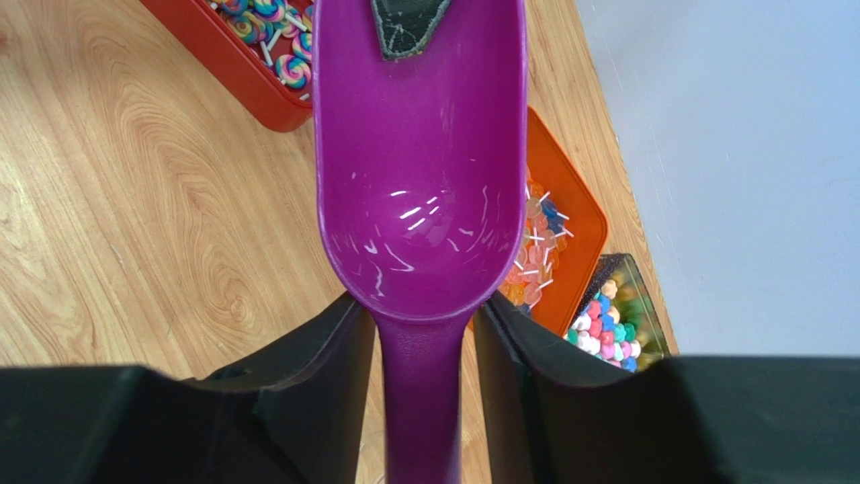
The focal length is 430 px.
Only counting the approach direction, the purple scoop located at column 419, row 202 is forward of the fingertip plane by 9mm.
